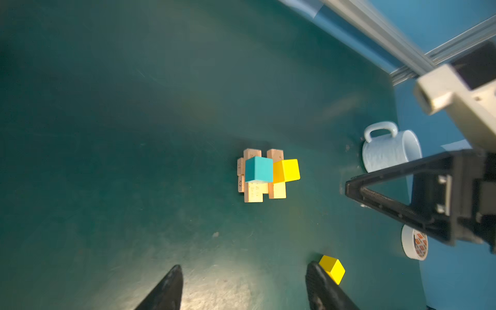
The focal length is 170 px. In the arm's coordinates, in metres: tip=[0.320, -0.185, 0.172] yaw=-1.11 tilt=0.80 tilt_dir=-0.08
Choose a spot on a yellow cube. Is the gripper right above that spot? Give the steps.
Yellow cube: pixel (331, 265)
Going straight down, the gripper lands at: (186, 235)
Error right in the image ≈ 0.252 m
Error up in the image ≈ -0.064 m
Image right, in the arm's axes = (cos(yaw), sin(yaw)) = (cos(-1.11), sin(-1.11)) = (0.445, -0.896)
Image up, in the arm's axes = (-sin(yaw), cos(yaw)) = (0.896, 0.445)
Move = error right × image right + error up × image up = 0.252 × (0.445, -0.896) + (-0.064) × (0.896, 0.445) = (0.055, -0.254) m
Goal = tip + move = (0.320, -0.185) + (0.055, -0.254) = (0.375, -0.439) m
Distance to move = √(0.055² + (-0.254)²) = 0.260 m
Lined up (within 0.02 m)? 0.260 ≥ 0.02, so no
